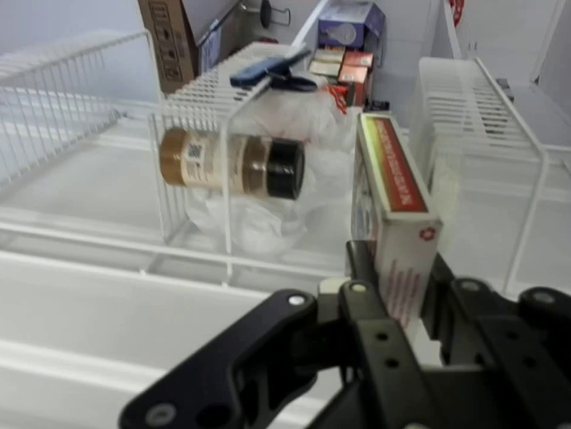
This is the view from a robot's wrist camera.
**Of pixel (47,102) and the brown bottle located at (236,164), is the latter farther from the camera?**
Nope

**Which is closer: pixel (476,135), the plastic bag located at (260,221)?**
It looks like pixel (476,135) is nearer.

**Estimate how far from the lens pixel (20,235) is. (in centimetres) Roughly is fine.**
Pixel (20,235) sits about 38 centimetres away.

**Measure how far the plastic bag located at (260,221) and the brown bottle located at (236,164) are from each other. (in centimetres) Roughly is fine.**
It's about 5 centimetres.

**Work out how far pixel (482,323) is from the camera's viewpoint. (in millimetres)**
Approximately 99 millimetres.

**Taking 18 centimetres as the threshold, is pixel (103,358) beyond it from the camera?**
Yep

